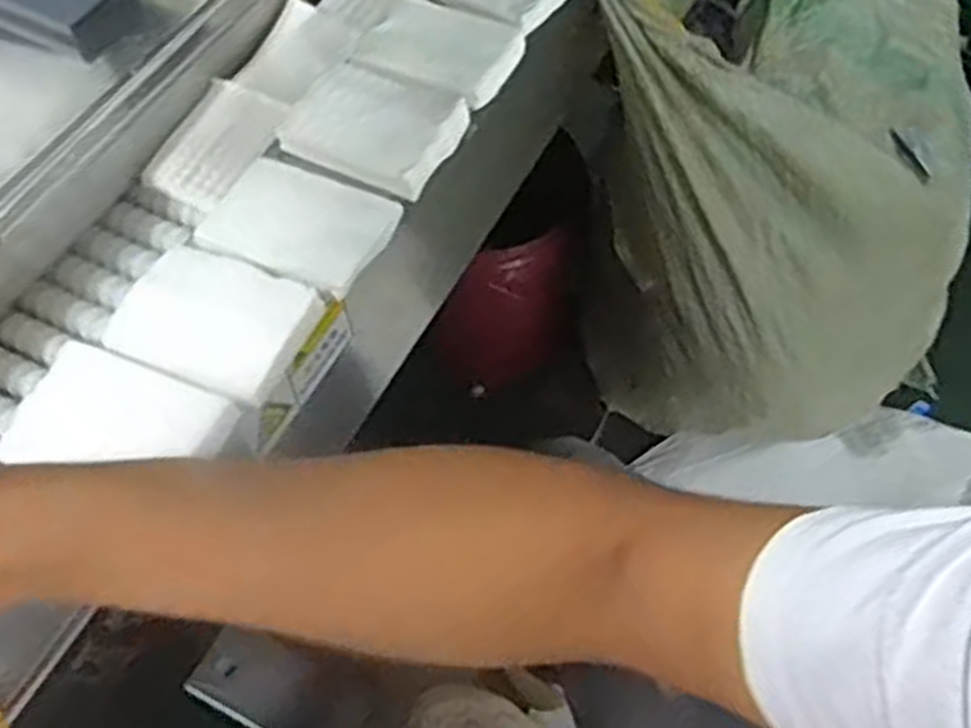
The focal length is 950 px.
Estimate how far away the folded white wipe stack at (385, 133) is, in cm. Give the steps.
Opposite edges: (303, 96), (451, 155)
True size ≈ 10.0 cm
Size in pixels = √((451 - 303)² + (155 - 96)²) = 159 px
Distance from the camera = focal length × true size / size in pixels = 950 × 10.0 / 159 = 59.7 cm
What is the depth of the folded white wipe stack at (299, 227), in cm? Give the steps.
Opposite edges: (224, 197), (378, 254)
True size ≈ 9.6 cm
Size in pixels = √((378 - 224)² + (254 - 197)²) = 164 px
Distance from the camera = focal length × true size / size in pixels = 950 × 9.6 / 164 = 55.6 cm
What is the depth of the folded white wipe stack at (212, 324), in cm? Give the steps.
Opposite edges: (127, 292), (295, 358)
True size ≈ 9.9 cm
Size in pixels = √((295 - 127)² + (358 - 292)²) = 180 px
Distance from the camera = focal length × true size / size in pixels = 950 × 9.9 / 180 = 52.2 cm
